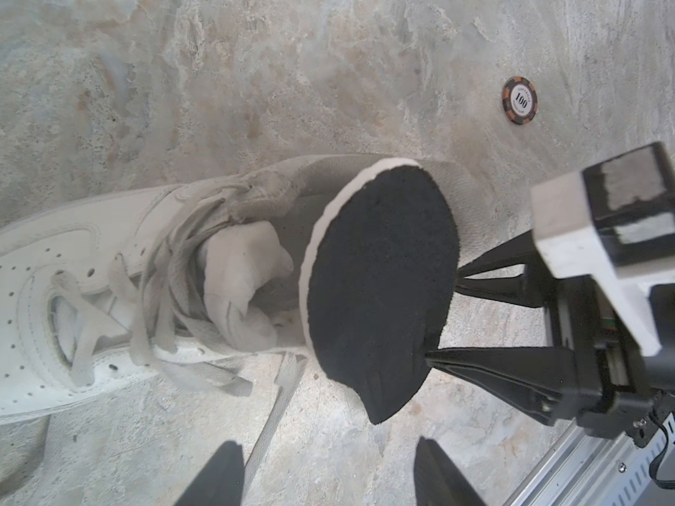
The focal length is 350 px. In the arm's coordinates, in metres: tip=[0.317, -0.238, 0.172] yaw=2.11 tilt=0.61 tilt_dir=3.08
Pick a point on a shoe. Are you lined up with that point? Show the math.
Shoe: at (129, 286)
Going straight down, the gripper lands at: (246, 337)
Gap right in the picture ≈ -0.058 m
Gap up in the picture ≈ 0.039 m
Picture right, in the arm's axes = (cos(yaw), sin(yaw)) = (cos(2.11), sin(2.11)) = (-0.513, 0.858)
Picture up, in the arm's axes = (-sin(yaw), cos(yaw)) = (-0.858, -0.513)
Move = gap right × picture right + gap up × picture up = -0.058 × (-0.513, 0.858) + 0.039 × (-0.858, -0.513) = (-0.004, -0.070) m
Goal = tip + move = (0.317, -0.238) + (-0.004, -0.070) = (0.313, -0.308) m
Length of the move = √((-0.004)² + (-0.070)²) = 0.070 m
Lined up (within 0.02 m)? 0.070 ≥ 0.02, so no
